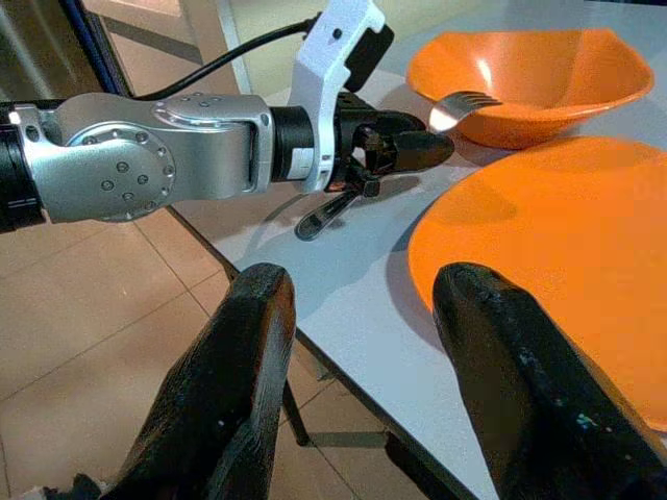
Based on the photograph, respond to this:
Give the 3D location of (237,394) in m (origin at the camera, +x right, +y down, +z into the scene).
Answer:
(-0.014, 0.021, 0.060)

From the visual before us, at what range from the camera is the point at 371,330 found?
22.8 centimetres

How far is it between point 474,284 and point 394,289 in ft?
0.54

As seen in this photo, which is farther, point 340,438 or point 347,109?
point 340,438

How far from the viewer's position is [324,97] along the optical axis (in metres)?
0.23

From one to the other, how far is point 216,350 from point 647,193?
12.52 inches

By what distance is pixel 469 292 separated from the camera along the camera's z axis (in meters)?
0.08

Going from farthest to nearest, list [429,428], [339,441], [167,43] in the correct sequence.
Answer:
[339,441] > [167,43] > [429,428]

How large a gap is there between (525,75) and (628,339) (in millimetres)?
295

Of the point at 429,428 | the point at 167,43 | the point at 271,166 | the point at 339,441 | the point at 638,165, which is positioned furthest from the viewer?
the point at 339,441

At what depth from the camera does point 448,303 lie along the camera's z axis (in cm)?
9.4

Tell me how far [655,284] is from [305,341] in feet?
0.63

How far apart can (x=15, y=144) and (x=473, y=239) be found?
24.9 cm

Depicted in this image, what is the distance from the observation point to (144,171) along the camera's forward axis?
20.8 cm

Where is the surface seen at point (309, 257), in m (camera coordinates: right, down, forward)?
(-0.015, 0.009, 0.276)

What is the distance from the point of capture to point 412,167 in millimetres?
285

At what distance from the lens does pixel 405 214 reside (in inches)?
11.77

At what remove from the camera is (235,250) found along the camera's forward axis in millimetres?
292

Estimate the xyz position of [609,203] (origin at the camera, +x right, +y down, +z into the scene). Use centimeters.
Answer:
(18.4, -2.7, 27.8)

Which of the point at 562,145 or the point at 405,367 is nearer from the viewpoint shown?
the point at 405,367

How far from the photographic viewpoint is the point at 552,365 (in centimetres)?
6.1

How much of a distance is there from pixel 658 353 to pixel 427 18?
0.61 metres

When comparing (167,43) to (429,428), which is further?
(167,43)
